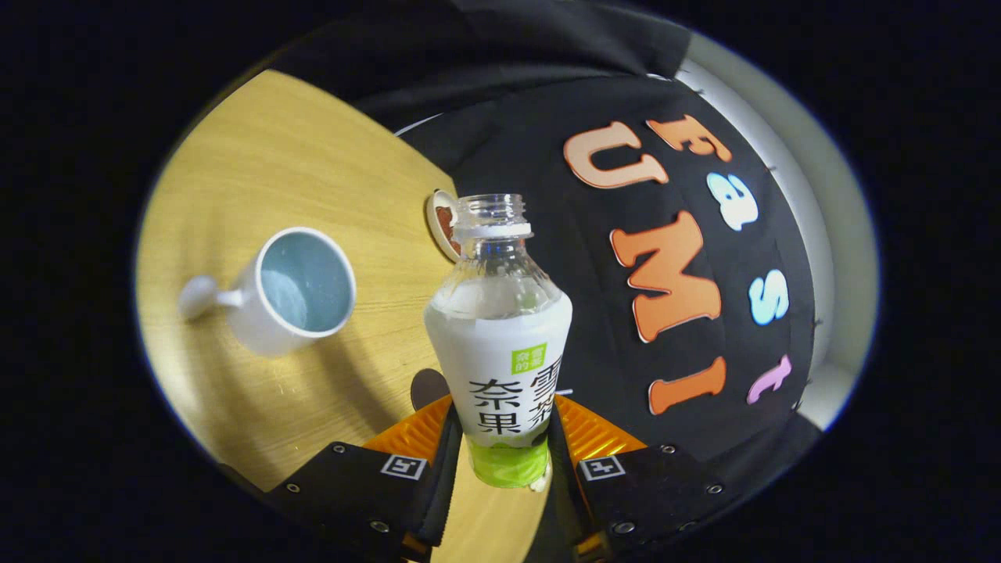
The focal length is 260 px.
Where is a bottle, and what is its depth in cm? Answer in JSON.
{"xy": [498, 311], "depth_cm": 8.3}
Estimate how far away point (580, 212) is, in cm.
69.4
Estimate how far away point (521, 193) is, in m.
0.75
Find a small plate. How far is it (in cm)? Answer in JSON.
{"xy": [439, 200], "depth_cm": 60.9}
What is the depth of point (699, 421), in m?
0.58
